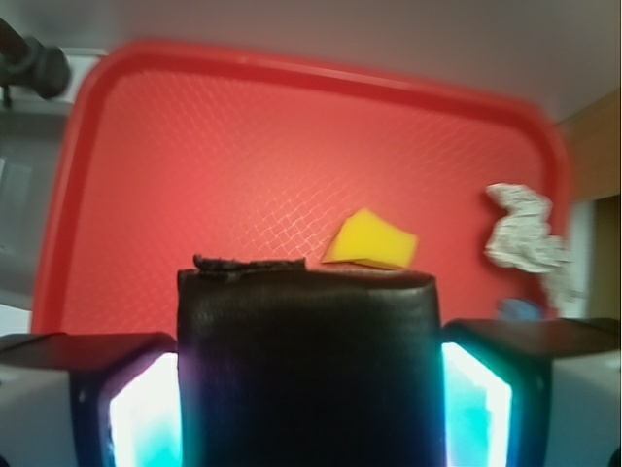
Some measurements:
Is the orange tray @ <244, 146> less than 20 inches from the camera? Answer not visible if you can't see it. -> Yes.
For this image, determine the depth of the surface at <132, 291>. Use inches. -> 9.7
